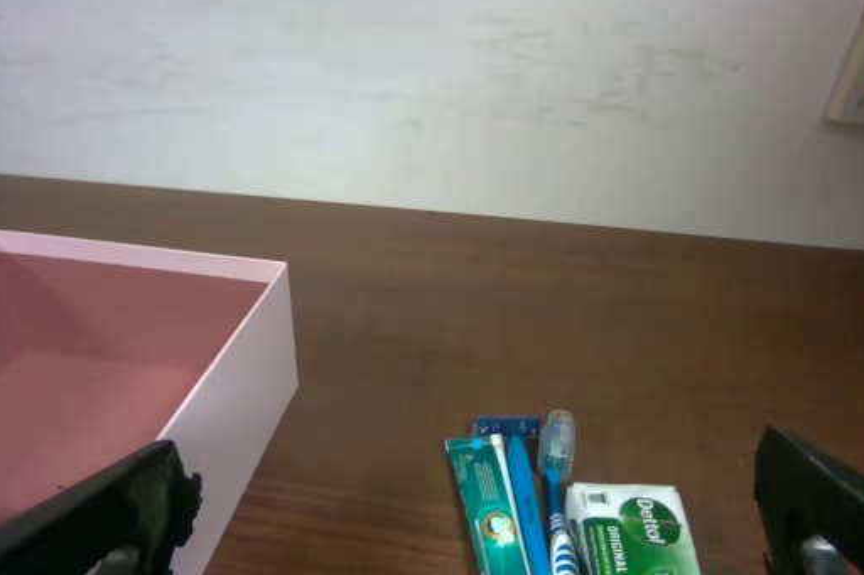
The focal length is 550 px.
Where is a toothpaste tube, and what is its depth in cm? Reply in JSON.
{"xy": [476, 454], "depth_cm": 30.6}
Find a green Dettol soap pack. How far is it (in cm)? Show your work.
Location: (626, 516)
Edges: (571, 528), (687, 528)
Apparent size = 687 - 571 = 116 px
Actual size ≈ 5.2 cm
Distance from the camera = focal length · actual size / apparent size = 550 · 5.2 / 116 = 24.7 cm
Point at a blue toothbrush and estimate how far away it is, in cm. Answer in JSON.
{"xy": [559, 432], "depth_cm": 30.7}
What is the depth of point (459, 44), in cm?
55.2
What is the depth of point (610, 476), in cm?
31.1
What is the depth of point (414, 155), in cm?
61.1
